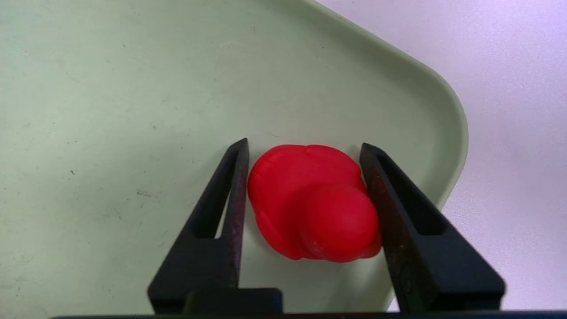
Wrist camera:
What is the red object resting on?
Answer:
A pale green tray
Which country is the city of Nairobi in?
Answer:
Kenya
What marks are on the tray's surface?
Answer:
Small dark specks and scuffs
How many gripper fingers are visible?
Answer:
There are two gripper fingers.
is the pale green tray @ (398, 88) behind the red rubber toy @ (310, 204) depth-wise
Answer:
Yes.
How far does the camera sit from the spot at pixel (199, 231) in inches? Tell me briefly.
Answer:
Close to 3.6 in.
